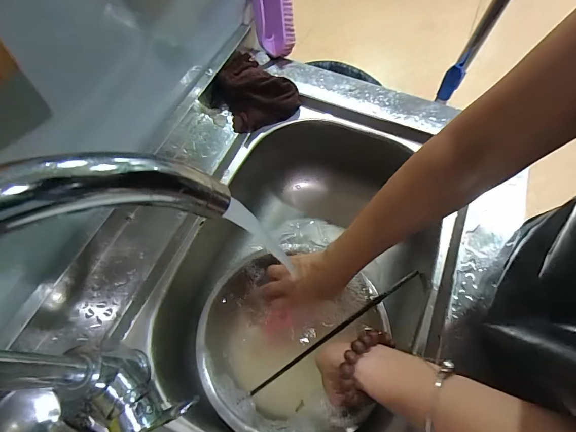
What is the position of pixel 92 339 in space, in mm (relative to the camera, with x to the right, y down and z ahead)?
(-224, 142, 377)

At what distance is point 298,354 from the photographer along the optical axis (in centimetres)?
42.2

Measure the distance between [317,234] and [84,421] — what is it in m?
0.418

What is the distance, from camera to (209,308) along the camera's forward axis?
1.485 feet

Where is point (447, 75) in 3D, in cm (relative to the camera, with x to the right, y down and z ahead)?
(25.8, -22.7, 53.2)

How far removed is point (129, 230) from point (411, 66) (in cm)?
160.9

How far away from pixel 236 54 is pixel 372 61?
4.328ft

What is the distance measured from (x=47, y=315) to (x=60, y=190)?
0.480ft

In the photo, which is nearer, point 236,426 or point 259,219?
point 236,426

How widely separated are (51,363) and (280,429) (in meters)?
0.265

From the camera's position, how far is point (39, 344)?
0.354 meters

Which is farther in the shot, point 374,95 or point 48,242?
point 374,95

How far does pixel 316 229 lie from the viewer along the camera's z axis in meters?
0.615

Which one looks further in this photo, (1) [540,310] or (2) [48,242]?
(2) [48,242]

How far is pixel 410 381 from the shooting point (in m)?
0.286

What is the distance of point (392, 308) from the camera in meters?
0.566

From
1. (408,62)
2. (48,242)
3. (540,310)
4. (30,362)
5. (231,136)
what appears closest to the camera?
(540,310)

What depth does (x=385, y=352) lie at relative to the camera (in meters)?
0.327

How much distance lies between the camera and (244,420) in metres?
0.391

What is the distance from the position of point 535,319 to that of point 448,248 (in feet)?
0.472

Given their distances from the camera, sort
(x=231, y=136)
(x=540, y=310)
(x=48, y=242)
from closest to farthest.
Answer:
(x=540, y=310) < (x=48, y=242) < (x=231, y=136)

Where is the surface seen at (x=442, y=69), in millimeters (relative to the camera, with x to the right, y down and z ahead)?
(743, -706, 1583)

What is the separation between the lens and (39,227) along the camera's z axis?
0.388 m
